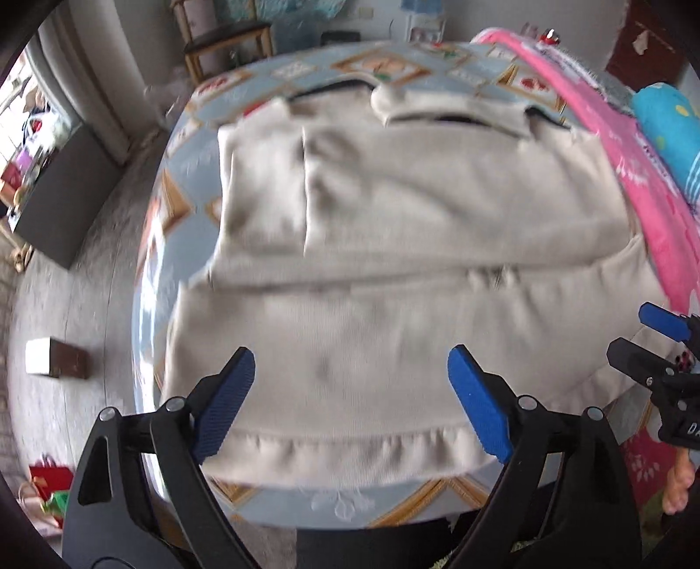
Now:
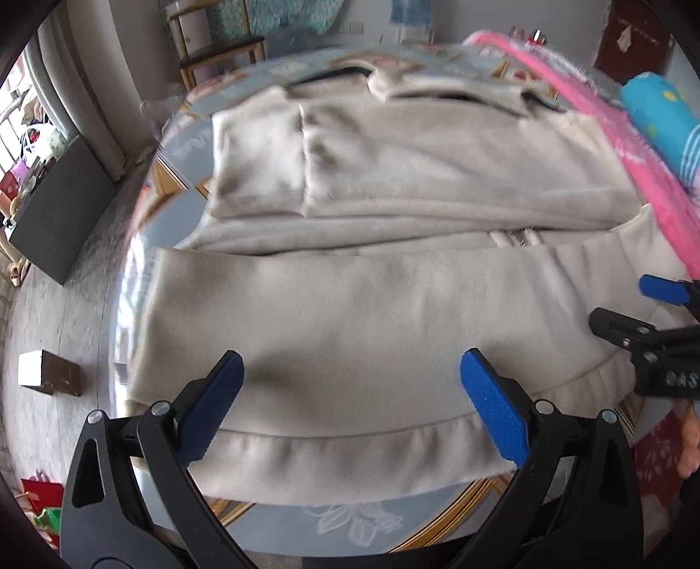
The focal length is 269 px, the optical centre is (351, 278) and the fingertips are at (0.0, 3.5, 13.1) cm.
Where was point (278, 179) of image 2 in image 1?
[282, 216]
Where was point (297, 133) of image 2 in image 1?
[299, 164]
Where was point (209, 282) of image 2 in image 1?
[224, 317]
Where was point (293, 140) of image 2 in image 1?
[295, 172]
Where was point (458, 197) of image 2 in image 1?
[442, 242]
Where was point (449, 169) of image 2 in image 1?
[438, 208]
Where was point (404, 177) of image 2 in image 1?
[395, 218]
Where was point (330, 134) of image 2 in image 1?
[329, 167]
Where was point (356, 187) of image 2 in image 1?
[350, 229]
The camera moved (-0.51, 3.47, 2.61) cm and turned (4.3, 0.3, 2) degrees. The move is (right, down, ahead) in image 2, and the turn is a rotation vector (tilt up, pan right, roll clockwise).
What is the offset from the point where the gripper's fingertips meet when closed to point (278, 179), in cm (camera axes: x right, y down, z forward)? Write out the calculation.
In image 1: (282, 216)
Lens distortion: too large to triangulate
Depth by eye ≈ 15.8 cm
Right of the camera ≈ -4.6 cm
Down from the camera ≈ -6.3 cm
Offset = (right, down, depth) - fingertips = (-4.6, -6.3, 15.8) - (0.0, 3.5, 13.1) = (-4.6, -9.8, 2.7) cm
If I closed now, would that point be between the fingertips? no
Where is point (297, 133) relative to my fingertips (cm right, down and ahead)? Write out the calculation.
In image 1: (299, 164)
Lens distortion: too large to triangulate
Depth by eye ≈ 17.8 cm
Right of the camera ≈ -4.1 cm
Down from the camera ≈ -10.9 cm
Offset = (right, down, depth) - fingertips = (-4.1, -10.9, 17.8) - (0.0, 3.5, 13.1) = (-4.1, -14.4, 4.7) cm
If I closed now, would that point be between the fingertips? no
